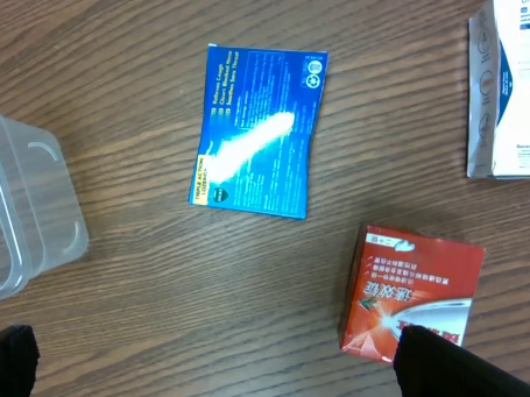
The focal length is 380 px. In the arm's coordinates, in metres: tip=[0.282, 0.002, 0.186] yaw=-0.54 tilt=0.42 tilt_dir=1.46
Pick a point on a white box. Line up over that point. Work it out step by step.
White box: at (529, 33)
Going straight down, the gripper lands at: (259, 242)
Error right in the picture ~ 0.155 m
Error up in the picture ~ 0.132 m
Picture right, in the arm's axes = (cos(yaw), sin(yaw)) = (cos(-0.54), sin(-0.54)) = (0.858, -0.514)
Picture up, in the arm's axes = (-sin(yaw), cos(yaw)) = (0.514, 0.858)
Move = error right * picture right + error up * picture up = 0.155 * (0.858, -0.514) + 0.132 * (0.514, 0.858) = (0.201, 0.034) m
New position = tip + move = (0.282, 0.002) + (0.201, 0.034) = (0.483, 0.036) m
Distance to move = sqrt(0.201**2 + 0.034**2) = 0.204 m
Lined up before the move (within 0.02 m)? 0.204 >= 0.02, so no
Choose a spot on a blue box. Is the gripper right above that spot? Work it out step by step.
Blue box: at (265, 82)
Going straight down, the gripper lands at: (259, 242)
Error right in the picture ~ 0.004 m
Error up in the picture ~ 0.112 m
Picture right, in the arm's axes = (cos(yaw), sin(yaw)) = (cos(-0.54), sin(-0.54)) = (0.858, -0.514)
Picture up, in the arm's axes = (-sin(yaw), cos(yaw)) = (0.514, 0.858)
Move = error right * picture right + error up * picture up = 0.004 * (0.858, -0.514) + 0.112 * (0.514, 0.858) = (0.061, 0.094) m
New position = tip + move = (0.282, 0.002) + (0.061, 0.094) = (0.343, 0.096) m
Distance to move = sqrt(0.061**2 + 0.094**2) = 0.112 m
Lined up (within 0.02 m)? 0.112 >= 0.02, so no
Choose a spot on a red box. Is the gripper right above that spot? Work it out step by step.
Red box: at (415, 273)
Going straight down, the gripper lands at: (259, 242)
Error right in the picture ~ 0.099 m
Error up in the picture ~ -0.012 m
Picture right, in the arm's axes = (cos(yaw), sin(yaw)) = (cos(-0.54), sin(-0.54)) = (0.858, -0.514)
Picture up, in the arm's axes = (-sin(yaw), cos(yaw)) = (0.514, 0.858)
Move = error right * picture right + error up * picture up = 0.099 * (0.858, -0.514) + (-0.012) * (0.514, 0.858) = (0.079, -0.061) m
New position = tip + move = (0.282, 0.002) + (0.079, -0.061) = (0.361, -0.059) m
Distance to move = sqrt(0.079**2 + (-0.061)**2) = 0.100 m
Lined up (within 0.02 m)? 0.100 >= 0.02, so no
